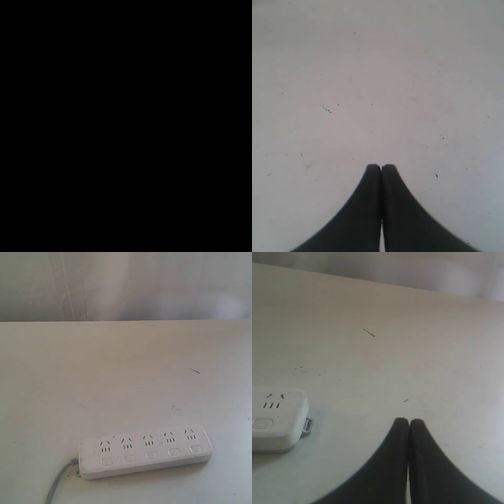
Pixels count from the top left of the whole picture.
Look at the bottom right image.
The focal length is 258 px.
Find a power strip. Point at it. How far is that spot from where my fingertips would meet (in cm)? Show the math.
Where the fingertips would meet: at (408, 435), depth ≈ 12.0 cm
Power strip: at (271, 418), depth ≈ 25.2 cm
Ahead = object depth − fingertip depth = 25.2 − 12.0 = 13.2 cm
Right of the fingertips ≈ -13.2 cm
Down from the fingertips ≈ 1.8 cm
Distance = √(ahead² + right² + down²) = √(13.2² + (-13.2)² + 1.8²) = 18.8 cm
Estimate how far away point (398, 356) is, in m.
0.411
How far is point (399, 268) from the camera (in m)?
0.644
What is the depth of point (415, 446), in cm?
9.1
